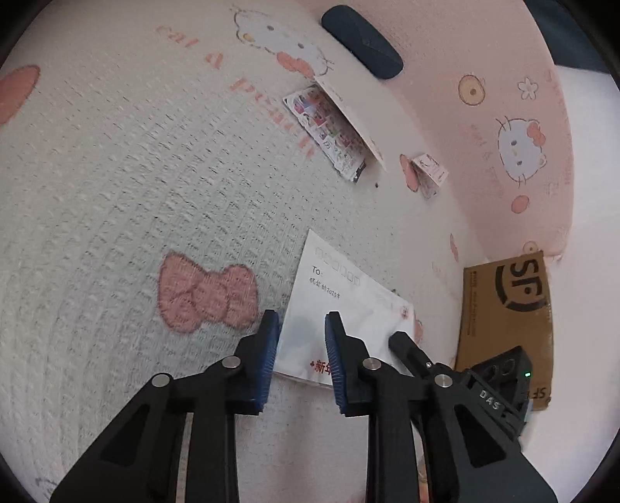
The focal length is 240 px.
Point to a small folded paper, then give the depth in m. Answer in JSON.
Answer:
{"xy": [427, 170], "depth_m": 0.301}

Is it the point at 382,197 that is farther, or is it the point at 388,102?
the point at 388,102

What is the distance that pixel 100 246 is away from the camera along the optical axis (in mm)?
73

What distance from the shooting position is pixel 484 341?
31.4 cm

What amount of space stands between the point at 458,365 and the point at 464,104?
49.1 cm

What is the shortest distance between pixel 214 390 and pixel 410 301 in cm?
22.6

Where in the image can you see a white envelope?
(341, 305)

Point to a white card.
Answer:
[355,118]

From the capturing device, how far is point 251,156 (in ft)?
0.43

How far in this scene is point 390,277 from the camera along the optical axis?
0.21 metres

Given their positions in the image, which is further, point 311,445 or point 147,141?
point 311,445

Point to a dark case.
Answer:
(361, 43)

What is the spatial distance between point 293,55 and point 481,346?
1.665ft

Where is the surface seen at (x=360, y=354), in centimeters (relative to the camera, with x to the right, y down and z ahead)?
(2.2, 3.8, 8.7)

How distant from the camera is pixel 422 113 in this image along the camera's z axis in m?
0.34

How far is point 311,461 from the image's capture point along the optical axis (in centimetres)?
12.2

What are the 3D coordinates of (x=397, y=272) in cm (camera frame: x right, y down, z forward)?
(9.1, 1.4, 22.3)

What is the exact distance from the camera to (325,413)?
0.14 m

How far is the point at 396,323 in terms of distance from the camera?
0.21 metres

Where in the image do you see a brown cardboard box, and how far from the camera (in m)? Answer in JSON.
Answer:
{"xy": [503, 309], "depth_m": 0.313}

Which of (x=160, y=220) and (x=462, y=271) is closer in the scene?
(x=160, y=220)

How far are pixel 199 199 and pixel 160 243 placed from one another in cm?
3.0
